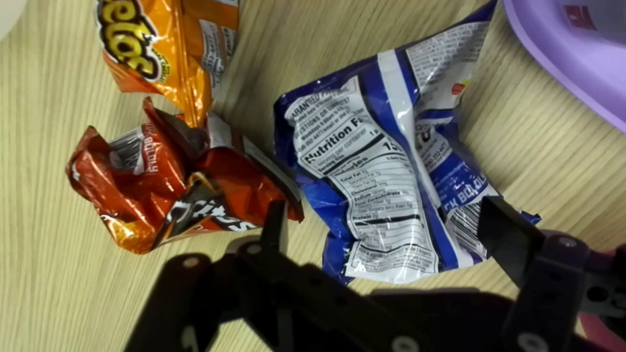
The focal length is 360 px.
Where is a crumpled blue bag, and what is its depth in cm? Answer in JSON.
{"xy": [381, 165], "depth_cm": 17.9}
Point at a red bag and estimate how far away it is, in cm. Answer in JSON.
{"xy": [152, 190], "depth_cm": 21.2}
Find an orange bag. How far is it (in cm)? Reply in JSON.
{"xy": [181, 53], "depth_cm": 16.7}
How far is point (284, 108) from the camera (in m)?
0.175
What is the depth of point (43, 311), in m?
0.376
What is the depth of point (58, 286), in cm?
35.2
